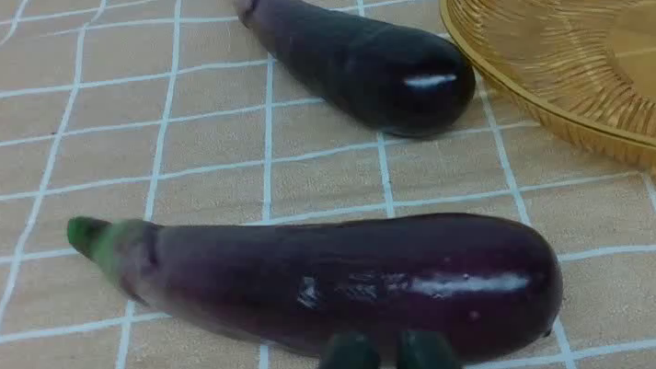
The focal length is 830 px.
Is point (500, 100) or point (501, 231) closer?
point (501, 231)

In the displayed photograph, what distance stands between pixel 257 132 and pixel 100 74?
10.1 centimetres

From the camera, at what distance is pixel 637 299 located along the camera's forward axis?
0.855 ft

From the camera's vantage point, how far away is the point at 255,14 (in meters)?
0.40

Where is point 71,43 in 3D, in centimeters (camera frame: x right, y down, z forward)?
(-13.2, -7.3, 43.6)

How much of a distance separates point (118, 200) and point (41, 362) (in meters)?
0.08

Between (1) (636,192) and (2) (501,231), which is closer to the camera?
(2) (501,231)

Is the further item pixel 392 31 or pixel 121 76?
pixel 121 76

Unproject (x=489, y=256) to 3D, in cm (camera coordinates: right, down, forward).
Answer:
(4.6, 2.0, 23.4)

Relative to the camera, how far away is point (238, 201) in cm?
32.7

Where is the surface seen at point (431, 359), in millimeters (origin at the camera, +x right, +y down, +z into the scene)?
(13, 22, 103)

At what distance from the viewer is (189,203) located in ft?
1.08

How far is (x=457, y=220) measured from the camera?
0.816 feet

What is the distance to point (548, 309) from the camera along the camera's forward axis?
0.23m

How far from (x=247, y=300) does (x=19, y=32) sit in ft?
0.90

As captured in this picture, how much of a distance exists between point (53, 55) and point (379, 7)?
0.17 m

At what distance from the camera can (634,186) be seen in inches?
11.79

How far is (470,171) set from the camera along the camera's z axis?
0.32 m

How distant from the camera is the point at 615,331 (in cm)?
25.3

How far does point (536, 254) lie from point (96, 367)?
0.15m

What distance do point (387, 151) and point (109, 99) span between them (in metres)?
0.14

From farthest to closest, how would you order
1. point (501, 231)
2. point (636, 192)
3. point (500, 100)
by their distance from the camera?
point (500, 100) > point (636, 192) > point (501, 231)

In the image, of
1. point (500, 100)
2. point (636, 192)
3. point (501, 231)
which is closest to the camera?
point (501, 231)
